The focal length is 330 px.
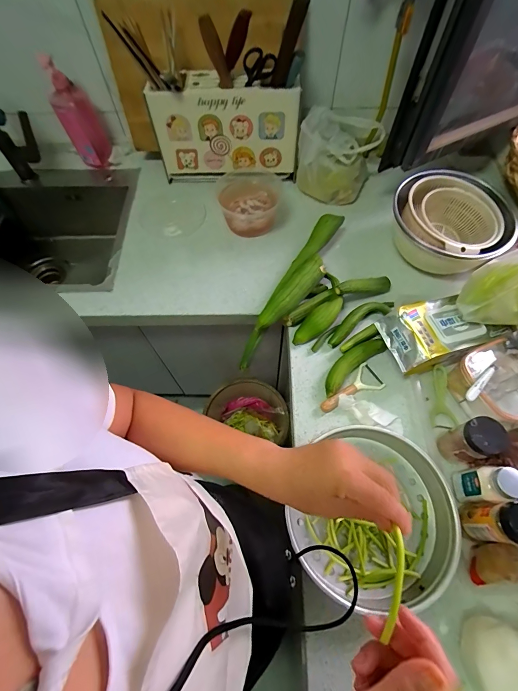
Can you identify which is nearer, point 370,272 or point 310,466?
point 310,466

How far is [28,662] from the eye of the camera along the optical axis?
6.23 inches

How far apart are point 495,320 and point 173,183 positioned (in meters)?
0.86

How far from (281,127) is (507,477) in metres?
0.84

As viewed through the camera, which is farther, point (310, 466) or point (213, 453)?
point (213, 453)

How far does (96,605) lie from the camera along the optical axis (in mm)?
179

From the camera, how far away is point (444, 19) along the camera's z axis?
0.54m

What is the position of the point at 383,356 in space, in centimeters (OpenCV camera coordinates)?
(26.1, 2.2, 69.4)

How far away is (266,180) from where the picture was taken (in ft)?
2.97

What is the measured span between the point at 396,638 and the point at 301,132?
0.93 metres

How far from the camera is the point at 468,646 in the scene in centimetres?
45.8

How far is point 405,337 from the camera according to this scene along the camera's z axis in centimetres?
60.9

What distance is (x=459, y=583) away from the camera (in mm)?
522

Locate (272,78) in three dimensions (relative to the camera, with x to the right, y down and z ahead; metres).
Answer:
(0.029, -0.578, 0.713)

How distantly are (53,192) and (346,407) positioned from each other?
1013 millimetres

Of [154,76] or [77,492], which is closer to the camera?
[77,492]

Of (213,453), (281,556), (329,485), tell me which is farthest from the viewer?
(281,556)

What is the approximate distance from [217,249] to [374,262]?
0.39m

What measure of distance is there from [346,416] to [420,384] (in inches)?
6.63

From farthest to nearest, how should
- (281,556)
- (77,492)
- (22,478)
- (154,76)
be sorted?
(154,76) > (281,556) > (77,492) > (22,478)

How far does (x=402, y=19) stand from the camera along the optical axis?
660 millimetres

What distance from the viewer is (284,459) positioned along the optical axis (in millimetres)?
310

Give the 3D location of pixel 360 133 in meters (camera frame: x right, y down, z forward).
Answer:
(0.285, -0.596, 0.928)
